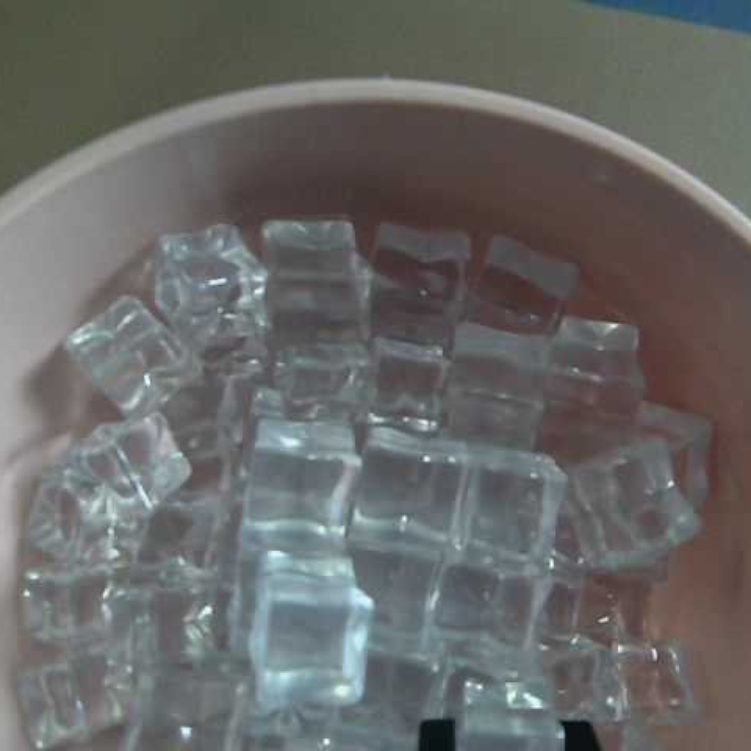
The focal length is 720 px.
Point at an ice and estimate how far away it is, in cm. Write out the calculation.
Position in the image: (138, 363)
Opposite edges: (99, 315), (166, 397)
Span in the image = √((166 - 99)² + (397 - 315)²) = 106 px
Actual span ≈ 2.3 cm
Distance from the camera = focal length × actual span / span in the image = 720 × 2.3 / 106 = 15.6 cm
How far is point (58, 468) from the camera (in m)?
0.162
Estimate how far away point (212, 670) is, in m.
0.166
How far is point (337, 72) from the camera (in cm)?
20.6
